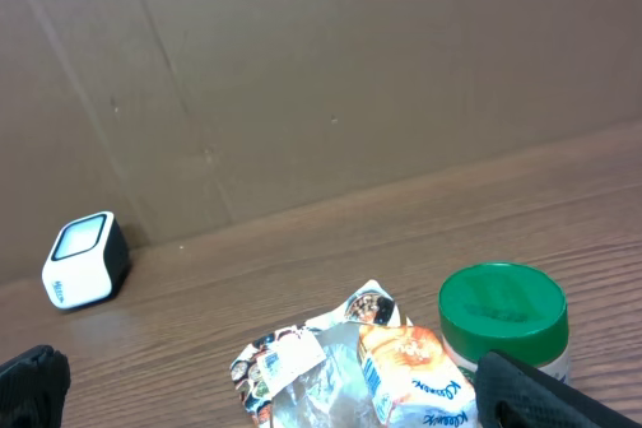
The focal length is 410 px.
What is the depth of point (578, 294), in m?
0.32
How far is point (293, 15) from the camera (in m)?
0.53
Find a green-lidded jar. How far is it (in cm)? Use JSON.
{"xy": [502, 301], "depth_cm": 22.9}
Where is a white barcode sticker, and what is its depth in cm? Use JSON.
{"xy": [296, 353], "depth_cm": 31.1}
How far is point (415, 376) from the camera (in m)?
0.23
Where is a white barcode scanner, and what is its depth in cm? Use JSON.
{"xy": [85, 269], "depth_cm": 54.3}
